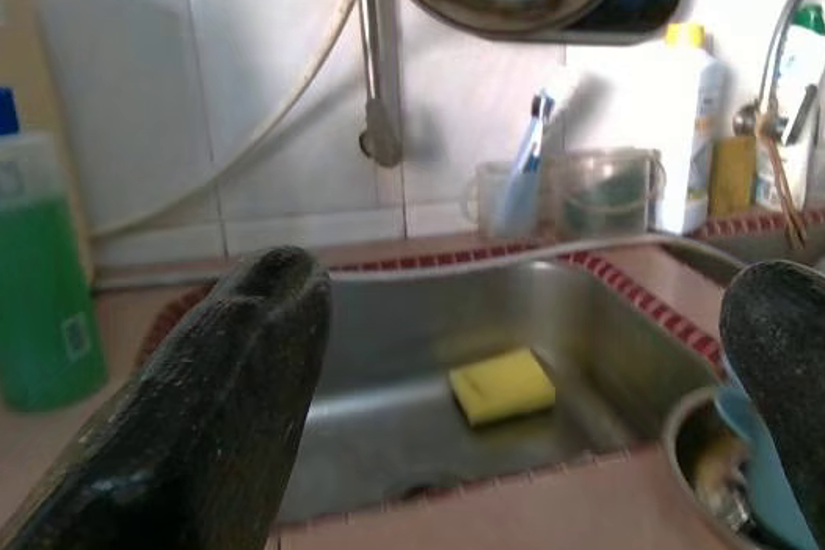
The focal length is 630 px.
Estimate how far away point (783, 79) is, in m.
0.75
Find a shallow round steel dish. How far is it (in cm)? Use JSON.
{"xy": [708, 456], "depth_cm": 32.9}
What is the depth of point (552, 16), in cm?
62.7
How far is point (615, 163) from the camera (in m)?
0.63
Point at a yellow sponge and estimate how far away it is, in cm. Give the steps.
Position in the image: (502, 386)
Edge pixels: (460, 402), (544, 374)
Size in the image = √((544 − 460)² + (402 − 374)²) = 89 px
Real size ≈ 9.4 cm
Distance from the camera = focal length × real size ÷ size in the image = 630 × 9.4 ÷ 89 = 66.5 cm
